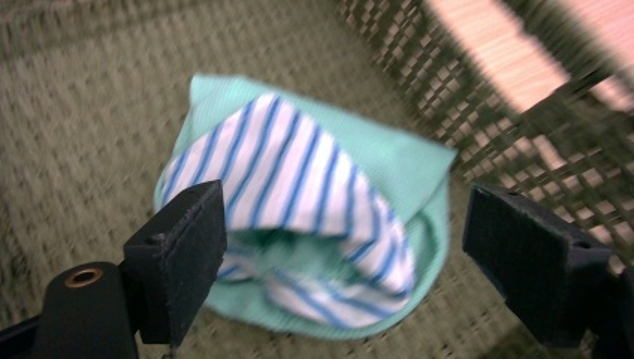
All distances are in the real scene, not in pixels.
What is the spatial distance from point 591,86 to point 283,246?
0.496 ft

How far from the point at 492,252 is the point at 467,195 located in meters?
0.144

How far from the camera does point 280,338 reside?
7.06 inches

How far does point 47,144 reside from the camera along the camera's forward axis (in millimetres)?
198

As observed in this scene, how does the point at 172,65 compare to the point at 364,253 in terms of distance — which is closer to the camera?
the point at 364,253

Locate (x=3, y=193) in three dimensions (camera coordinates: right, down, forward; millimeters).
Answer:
(-181, 8, 186)

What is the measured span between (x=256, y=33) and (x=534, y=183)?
20.8 centimetres

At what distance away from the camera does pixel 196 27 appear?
0.779ft

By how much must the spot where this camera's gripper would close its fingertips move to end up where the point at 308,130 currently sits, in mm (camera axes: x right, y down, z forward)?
(-14, -33, 54)

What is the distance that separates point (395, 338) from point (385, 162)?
10.3cm

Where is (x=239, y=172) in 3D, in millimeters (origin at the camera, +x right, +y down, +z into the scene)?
(-40, -4, 167)

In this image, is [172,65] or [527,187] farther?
[172,65]

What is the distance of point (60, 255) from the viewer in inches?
7.05

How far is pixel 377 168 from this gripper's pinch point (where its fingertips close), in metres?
0.086

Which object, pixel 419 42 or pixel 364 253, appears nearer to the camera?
pixel 364 253

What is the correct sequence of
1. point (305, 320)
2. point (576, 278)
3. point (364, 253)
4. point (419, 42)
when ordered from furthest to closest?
point (419, 42)
point (305, 320)
point (364, 253)
point (576, 278)

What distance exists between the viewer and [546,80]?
267 millimetres

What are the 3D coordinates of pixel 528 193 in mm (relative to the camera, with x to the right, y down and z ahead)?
(117, 8, 178)

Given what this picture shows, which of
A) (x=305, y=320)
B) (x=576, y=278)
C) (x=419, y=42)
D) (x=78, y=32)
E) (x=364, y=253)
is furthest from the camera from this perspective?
(x=78, y=32)

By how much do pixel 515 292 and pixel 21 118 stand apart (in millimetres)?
271

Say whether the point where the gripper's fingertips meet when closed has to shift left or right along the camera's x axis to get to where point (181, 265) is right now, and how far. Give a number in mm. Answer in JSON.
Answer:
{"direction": "left", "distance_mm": 39}

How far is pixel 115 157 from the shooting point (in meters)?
0.200

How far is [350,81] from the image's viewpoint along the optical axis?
23.7 centimetres

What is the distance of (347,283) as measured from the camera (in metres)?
0.170

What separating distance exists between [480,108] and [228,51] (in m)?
0.173

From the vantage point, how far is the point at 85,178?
0.194m

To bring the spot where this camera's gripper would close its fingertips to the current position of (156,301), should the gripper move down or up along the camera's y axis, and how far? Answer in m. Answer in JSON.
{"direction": "down", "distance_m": 0.017}
